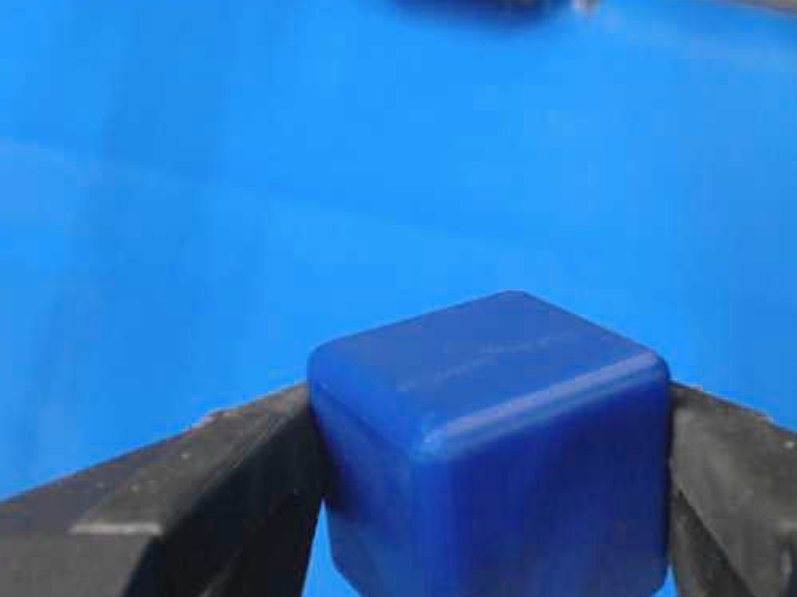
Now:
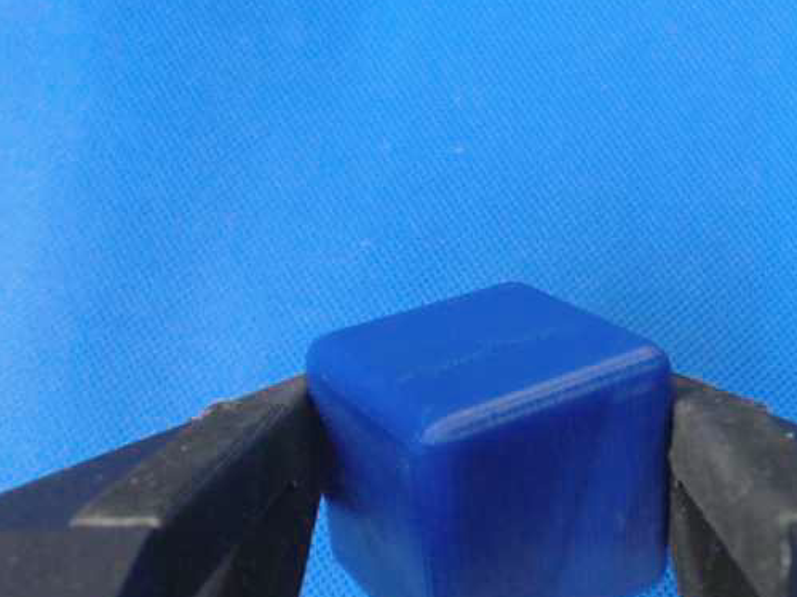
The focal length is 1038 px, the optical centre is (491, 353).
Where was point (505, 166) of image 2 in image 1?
hidden
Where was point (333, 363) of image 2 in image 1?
moved
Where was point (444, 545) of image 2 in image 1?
moved
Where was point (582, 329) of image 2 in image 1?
moved
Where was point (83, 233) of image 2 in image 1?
[74, 441]
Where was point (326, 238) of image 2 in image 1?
hidden
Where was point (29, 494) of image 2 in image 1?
on the gripper
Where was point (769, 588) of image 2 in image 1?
on the gripper
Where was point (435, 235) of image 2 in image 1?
hidden
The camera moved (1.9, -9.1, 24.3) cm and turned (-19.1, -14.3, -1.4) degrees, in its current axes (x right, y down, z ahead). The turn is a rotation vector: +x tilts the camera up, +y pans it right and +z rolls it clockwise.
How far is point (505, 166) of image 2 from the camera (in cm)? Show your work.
Same point in image 1: hidden, so can't triangulate
Estimated depth ≈ 21.0 cm
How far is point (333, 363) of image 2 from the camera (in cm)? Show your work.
Same point in image 1: it moved, so can't triangulate
Estimated depth ≈ 13.6 cm
